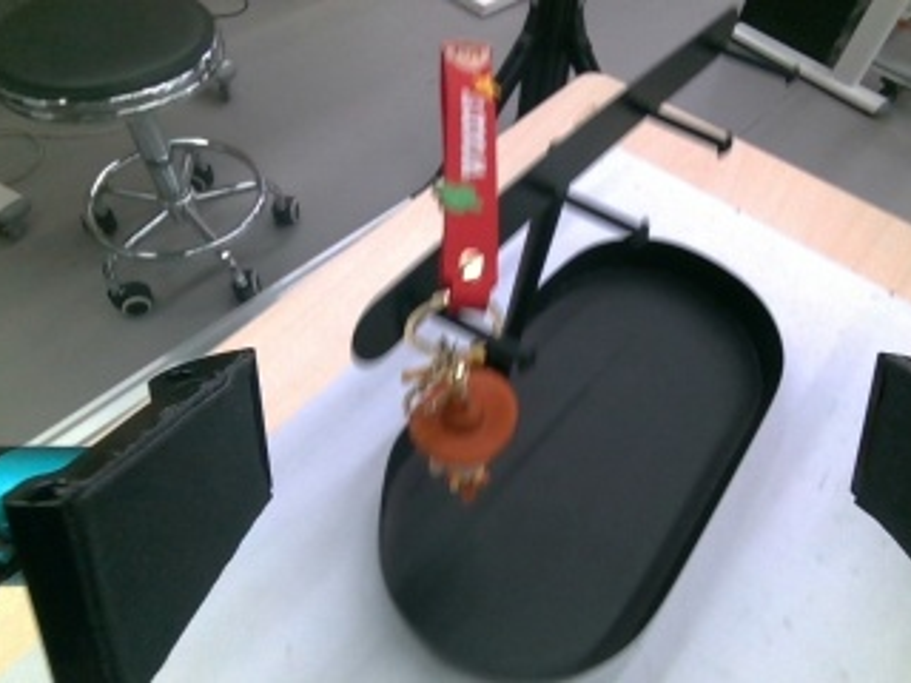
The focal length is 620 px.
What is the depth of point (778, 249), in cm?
47.8
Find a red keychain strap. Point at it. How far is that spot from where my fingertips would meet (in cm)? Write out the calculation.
Where the fingertips would meet: at (551, 382), depth ~ 11.4 cm
Red keychain strap: at (465, 78), depth ~ 20.8 cm
Ahead = object depth - fingertip depth = 20.8 - 11.4 = 9.4 cm
Right of the fingertips ~ -2.1 cm
Down from the fingertips ~ -9.6 cm
Straight-line distance = sqrt(ahead**2 + right**2 + down**2) = sqrt(9.4**2 + (-2.1)**2 + (-9.6)**2) = 13.6 cm
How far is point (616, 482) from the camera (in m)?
0.35
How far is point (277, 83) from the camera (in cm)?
161.4
